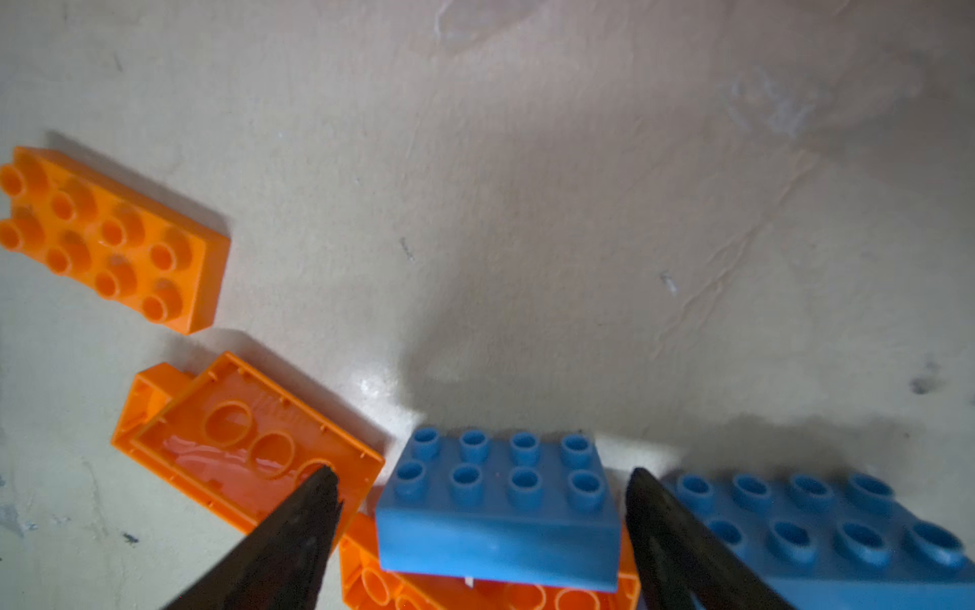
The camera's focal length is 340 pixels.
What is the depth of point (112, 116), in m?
0.11
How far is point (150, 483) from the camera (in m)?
0.14
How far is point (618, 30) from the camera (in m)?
0.09
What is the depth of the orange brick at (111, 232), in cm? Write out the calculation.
True span ≈ 3.3 cm
Edges: (85, 285), (133, 191)
Span in pixels = √((133 − 85)² + (285 − 191)²) = 106 px
Depth = focal length × true span ÷ span in pixels = 340 × 3.3 ÷ 106 = 10.6 cm
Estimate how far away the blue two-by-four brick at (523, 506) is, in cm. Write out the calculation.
True span ≈ 6.3 cm
Edges: (383, 493), (618, 515)
Span in pixels = √((618 − 383)² + (515 − 493)²) = 236 px
Depth = focal length × true span ÷ span in pixels = 340 × 6.3 ÷ 236 = 9.1 cm
